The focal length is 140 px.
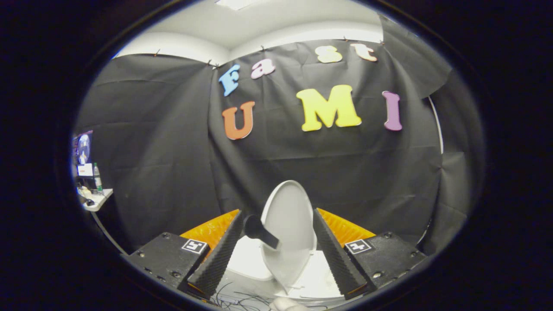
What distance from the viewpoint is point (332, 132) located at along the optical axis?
34.30 inches

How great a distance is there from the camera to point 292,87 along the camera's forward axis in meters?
0.898

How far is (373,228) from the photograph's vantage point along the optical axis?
32.91 inches

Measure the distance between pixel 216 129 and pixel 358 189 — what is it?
51.77 inches

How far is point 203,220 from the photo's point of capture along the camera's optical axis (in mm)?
1122

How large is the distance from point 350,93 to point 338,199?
0.876 metres

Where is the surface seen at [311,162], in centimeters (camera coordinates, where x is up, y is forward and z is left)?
(-3.4, 95.6, -21.4)

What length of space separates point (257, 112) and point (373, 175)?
1.026m

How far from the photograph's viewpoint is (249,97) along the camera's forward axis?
3.385ft

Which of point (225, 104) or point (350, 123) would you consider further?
point (225, 104)

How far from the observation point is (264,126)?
102.9 cm

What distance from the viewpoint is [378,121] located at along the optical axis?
0.739 m

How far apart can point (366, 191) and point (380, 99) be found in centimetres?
76.8

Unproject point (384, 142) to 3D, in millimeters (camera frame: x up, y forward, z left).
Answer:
(120, 757, -715)

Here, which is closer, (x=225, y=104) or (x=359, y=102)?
(x=359, y=102)

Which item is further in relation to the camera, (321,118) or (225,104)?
(225,104)

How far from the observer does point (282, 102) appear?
0.950 metres
